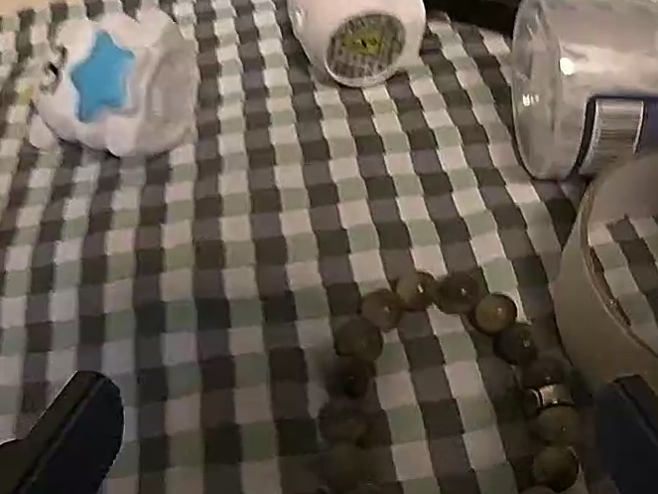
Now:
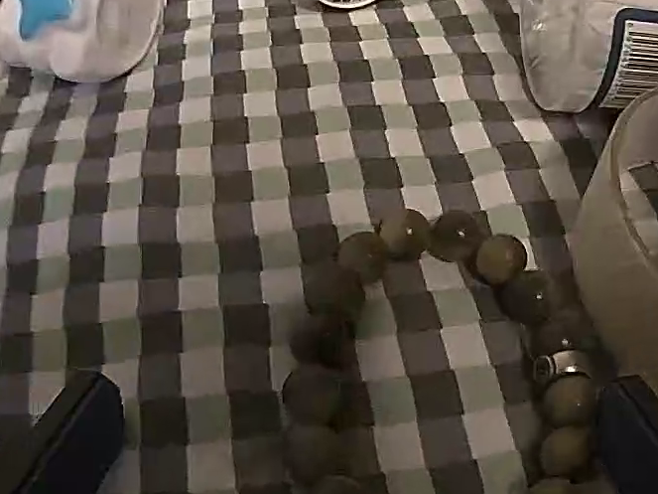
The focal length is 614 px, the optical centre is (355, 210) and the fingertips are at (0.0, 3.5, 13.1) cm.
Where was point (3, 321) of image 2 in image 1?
[78, 366]
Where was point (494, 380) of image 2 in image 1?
[490, 406]
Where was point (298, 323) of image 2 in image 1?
[328, 363]
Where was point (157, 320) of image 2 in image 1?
[213, 363]
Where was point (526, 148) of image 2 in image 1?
[516, 210]
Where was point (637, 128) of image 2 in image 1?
[607, 195]
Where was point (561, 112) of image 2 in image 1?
[546, 178]
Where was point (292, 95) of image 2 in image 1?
[315, 168]
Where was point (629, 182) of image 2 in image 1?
[603, 238]
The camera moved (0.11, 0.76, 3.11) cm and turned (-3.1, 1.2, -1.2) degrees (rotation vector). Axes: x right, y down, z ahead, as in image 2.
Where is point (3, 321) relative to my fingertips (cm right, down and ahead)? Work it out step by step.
In image 1: (78, 366)
Lens distortion: too large to triangulate
Depth by eye ≈ 12.8 cm
Right of the camera ≈ -8.4 cm
Down from the camera ≈ 2.7 cm
Offset = (right, down, depth) − fingertips = (-8.4, 2.7, 12.8) − (0.0, 3.5, 13.1) = (-8.4, -0.8, -0.3) cm
Is that point where the fingertips would close? no
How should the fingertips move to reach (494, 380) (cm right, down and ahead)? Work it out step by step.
In image 1: (490, 406)
Lens distortion: small
Corrected for the turn = (490, 406) rotated by (3.1, -1.2, 1.2) degrees = (471, 372)
Disparity in x = 471 − 494 = -23 px
Pixels from centre = 471 − 355 = 116 px
Depth = (focal length × move right − pixels from centre × move ahead) / disparity = (614 × 0.11 − 116 × 3.11) / (-23) = (67.54 − 360.76) / (-23) = -293.22 / (-23) = 12.7 cm
Right of the camera ≈ 3.0 cm
Down from the camera ≈ 3.7 cm
Offset = (right, down, depth) − fingertips = (3.0, 3.7, 12.7) − (0.0, 3.5, 13.1) = (3.0, 0.2, -0.4) cm
Is that point where the fingertips would close? maybe
